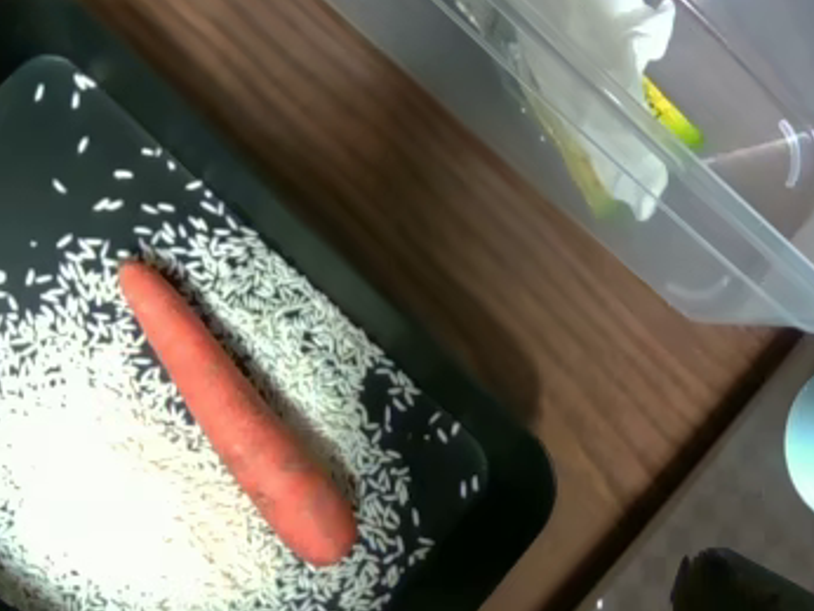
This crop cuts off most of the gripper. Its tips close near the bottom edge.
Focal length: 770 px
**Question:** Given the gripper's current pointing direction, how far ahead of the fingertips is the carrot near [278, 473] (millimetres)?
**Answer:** 154 mm

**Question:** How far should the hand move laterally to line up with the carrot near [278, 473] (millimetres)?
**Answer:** left: 13 mm

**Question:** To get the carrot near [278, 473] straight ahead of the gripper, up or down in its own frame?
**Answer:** down

